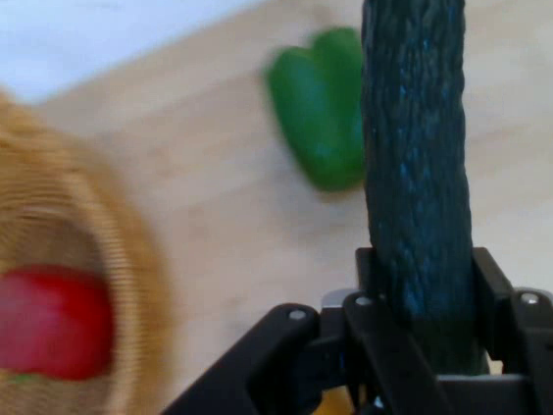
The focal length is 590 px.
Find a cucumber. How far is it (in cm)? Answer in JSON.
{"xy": [417, 140], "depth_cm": 14.8}
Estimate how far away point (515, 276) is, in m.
0.342
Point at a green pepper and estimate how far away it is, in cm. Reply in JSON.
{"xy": [319, 121], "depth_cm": 30.3}
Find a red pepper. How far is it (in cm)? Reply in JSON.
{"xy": [49, 321], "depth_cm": 34.8}
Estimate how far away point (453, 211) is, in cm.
15.2
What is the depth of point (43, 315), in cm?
34.8
